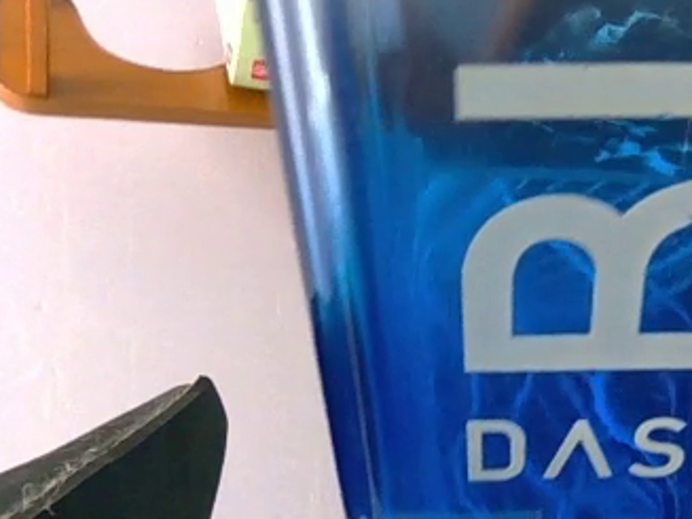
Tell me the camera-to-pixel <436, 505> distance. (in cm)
Roughly 9.0 cm
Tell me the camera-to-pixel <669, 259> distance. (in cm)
Roughly 7.3 cm
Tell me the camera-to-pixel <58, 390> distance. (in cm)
Roughly 61.9 cm
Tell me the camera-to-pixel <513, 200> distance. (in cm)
Roughly 7.2 cm
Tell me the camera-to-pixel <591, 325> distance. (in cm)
Roughly 7.7 cm
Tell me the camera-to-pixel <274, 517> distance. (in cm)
Roughly 64.7 cm
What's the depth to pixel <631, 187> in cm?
Roughly 7.0 cm
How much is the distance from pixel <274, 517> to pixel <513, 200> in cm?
Roughly 60.6 cm
